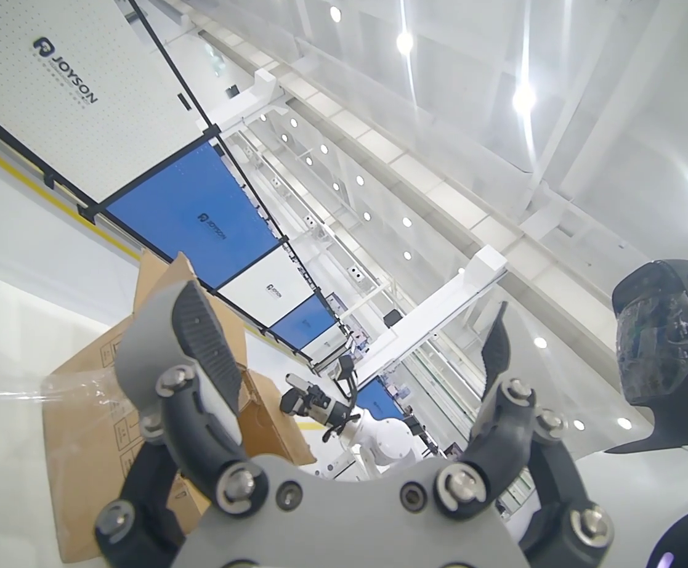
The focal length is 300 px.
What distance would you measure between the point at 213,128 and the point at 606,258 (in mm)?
6146

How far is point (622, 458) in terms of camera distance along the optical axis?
33.6 centimetres

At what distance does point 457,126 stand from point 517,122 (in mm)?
1116

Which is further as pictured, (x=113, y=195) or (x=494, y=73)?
(x=494, y=73)

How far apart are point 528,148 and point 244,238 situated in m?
4.76

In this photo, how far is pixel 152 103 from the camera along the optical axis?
1.90 metres

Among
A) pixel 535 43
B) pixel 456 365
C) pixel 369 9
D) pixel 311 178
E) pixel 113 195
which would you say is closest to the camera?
pixel 113 195

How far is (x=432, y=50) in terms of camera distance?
485.6 cm

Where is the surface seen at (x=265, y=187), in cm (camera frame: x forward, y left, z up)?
(813.7, 214.5, 265.9)

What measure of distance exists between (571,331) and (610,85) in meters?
4.20

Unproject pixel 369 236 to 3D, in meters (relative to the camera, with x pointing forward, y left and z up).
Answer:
(8.189, -0.714, 1.310)

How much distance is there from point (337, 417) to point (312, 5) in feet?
26.94

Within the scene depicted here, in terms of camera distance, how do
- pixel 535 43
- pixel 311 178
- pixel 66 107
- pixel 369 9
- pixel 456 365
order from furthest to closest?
pixel 311 178, pixel 456 365, pixel 369 9, pixel 535 43, pixel 66 107

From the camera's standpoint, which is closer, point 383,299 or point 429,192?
point 429,192

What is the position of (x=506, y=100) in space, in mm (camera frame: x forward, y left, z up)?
(4530, -2586, 2934)

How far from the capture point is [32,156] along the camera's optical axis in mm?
1750

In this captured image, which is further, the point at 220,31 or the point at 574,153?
the point at 220,31

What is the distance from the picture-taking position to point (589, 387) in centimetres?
559.0

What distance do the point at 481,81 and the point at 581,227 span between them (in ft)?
9.78

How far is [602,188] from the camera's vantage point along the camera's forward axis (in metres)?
4.20

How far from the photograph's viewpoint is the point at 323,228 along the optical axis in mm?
8042

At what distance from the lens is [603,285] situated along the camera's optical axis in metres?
5.11

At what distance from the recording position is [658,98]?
9.884 feet
